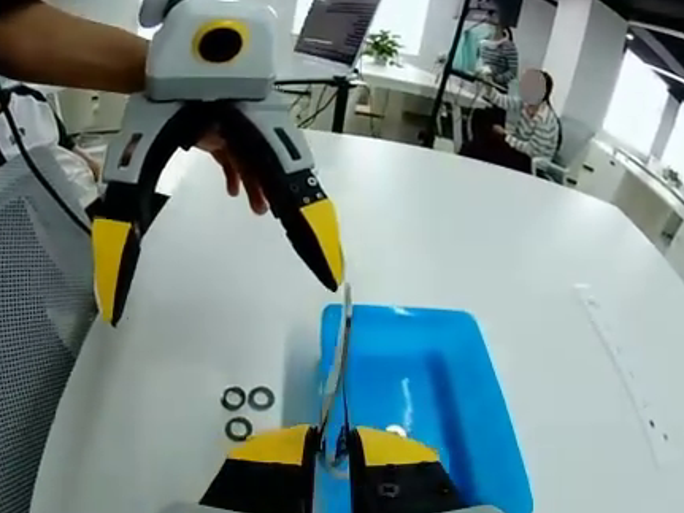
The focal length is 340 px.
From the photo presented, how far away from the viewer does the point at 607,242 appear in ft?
1.898

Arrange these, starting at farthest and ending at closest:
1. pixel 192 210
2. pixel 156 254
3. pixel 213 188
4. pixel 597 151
1. pixel 597 151
2. pixel 213 188
3. pixel 192 210
4. pixel 156 254

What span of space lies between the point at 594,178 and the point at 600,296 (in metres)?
3.113

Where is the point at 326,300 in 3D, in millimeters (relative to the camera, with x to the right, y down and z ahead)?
(-15, 42, 315)

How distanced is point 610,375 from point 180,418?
1.449 ft

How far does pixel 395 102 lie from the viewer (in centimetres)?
266.5

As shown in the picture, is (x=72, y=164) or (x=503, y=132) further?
(x=503, y=132)

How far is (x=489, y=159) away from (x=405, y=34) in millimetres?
2490

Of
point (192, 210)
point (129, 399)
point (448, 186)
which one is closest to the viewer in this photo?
point (129, 399)

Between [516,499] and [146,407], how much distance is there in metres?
0.257

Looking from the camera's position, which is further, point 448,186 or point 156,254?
point 448,186

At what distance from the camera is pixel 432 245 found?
1.378 ft

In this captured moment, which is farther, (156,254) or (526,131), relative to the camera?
(526,131)

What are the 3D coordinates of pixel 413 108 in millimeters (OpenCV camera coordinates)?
(597, -1244, 2586)

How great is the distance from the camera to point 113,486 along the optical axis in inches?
5.59

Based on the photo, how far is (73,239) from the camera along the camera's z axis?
0.246m

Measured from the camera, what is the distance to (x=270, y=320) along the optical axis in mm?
285

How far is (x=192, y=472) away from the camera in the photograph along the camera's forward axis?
169mm

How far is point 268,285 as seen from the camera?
319 millimetres

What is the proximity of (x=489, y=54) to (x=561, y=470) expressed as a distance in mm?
2027

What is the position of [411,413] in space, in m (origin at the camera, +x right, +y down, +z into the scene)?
(0.053, 0.118, 0.230)

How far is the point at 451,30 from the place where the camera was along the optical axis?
3.324 m

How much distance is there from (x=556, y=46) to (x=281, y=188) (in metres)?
4.735
